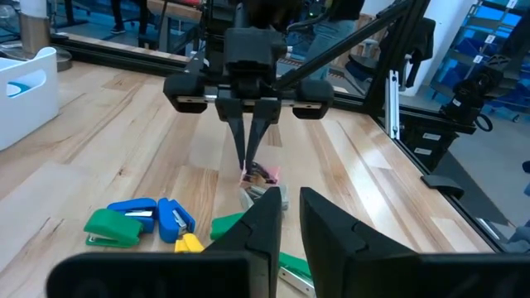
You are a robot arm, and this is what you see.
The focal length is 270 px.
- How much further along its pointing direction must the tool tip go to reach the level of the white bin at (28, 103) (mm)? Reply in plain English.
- Roughly 190 millimetres ahead of the tips.
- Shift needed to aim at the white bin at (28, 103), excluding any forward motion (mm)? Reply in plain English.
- 268 millimetres to the left and 7 millimetres up should do it.
